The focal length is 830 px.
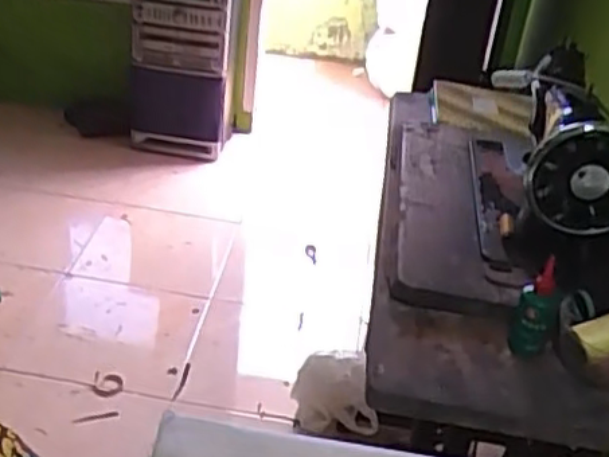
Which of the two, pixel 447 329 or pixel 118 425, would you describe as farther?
pixel 118 425

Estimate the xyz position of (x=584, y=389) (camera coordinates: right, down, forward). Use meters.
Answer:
(0.299, 0.172, 0.902)

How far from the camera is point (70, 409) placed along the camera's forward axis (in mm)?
1870

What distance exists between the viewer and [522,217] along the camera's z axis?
1.153 m

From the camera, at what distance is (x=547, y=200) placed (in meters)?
1.000

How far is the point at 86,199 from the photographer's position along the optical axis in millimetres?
2630

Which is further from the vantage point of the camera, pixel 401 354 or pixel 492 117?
pixel 492 117

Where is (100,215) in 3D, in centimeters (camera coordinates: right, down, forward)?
(-65.5, -4.1, 264.5)

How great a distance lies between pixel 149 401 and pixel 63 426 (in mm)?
207

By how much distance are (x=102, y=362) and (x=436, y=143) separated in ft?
3.613

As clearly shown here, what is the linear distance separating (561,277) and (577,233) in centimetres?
9.6

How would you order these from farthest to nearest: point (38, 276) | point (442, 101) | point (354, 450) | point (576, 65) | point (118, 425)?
1. point (38, 276)
2. point (118, 425)
3. point (442, 101)
4. point (576, 65)
5. point (354, 450)

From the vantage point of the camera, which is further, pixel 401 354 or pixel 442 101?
pixel 442 101

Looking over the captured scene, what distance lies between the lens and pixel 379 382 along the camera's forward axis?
892 millimetres

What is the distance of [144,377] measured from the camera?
6.645 ft

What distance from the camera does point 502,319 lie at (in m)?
0.982

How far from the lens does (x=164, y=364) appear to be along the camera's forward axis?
2.064 m

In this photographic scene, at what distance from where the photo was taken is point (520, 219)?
3.782ft

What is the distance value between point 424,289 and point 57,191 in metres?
1.883

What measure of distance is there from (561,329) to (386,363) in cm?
19.6

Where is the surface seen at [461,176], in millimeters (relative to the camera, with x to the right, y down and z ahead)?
(236, -78, 1257)

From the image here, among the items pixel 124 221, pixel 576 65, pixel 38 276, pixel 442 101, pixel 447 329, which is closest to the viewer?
pixel 447 329

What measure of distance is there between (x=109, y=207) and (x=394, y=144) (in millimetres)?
1485
